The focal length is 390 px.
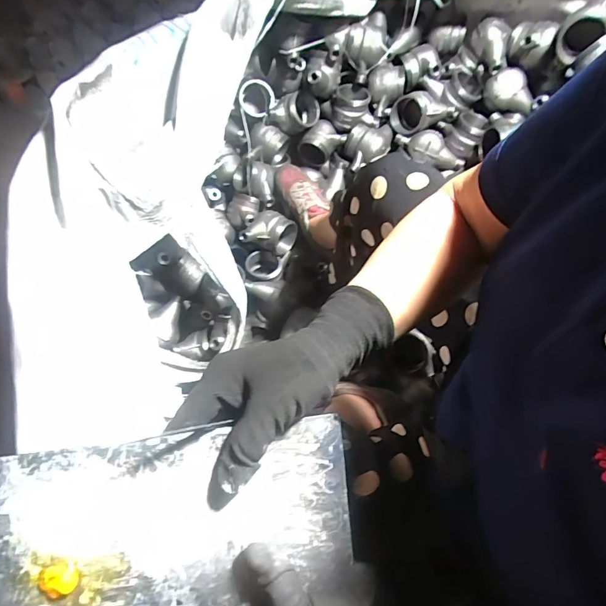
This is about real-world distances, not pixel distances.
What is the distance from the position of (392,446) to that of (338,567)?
15.4 centimetres

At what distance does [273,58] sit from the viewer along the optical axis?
890 millimetres

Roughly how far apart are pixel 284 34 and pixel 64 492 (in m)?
0.903

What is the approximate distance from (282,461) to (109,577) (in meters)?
0.129

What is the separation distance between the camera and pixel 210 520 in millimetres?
254

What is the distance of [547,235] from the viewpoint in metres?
0.246

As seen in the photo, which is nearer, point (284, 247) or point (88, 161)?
point (88, 161)

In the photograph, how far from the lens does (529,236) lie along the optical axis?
0.868 ft

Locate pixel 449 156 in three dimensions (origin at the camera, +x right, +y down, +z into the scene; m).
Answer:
(0.326, -0.325, 0.911)

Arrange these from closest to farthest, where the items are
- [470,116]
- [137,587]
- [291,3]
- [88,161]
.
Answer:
[137,587], [88,161], [291,3], [470,116]

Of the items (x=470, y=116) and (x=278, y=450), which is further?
(x=470, y=116)

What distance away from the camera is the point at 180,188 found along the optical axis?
70.4 cm

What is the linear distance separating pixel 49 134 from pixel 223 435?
24.51 inches

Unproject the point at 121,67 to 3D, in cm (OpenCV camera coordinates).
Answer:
(-31.9, -40.9, 69.2)

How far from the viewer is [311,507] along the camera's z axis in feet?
0.884

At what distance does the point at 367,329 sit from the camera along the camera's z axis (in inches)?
11.35

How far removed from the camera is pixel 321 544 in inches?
10.60

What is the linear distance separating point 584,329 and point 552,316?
0.022 metres

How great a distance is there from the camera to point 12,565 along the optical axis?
0.225 metres

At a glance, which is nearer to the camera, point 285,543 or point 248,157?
point 285,543

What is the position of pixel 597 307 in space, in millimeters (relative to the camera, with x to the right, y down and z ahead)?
(149, 3, 206)

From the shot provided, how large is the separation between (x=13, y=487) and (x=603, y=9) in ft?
3.458

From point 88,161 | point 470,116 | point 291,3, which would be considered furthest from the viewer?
point 470,116
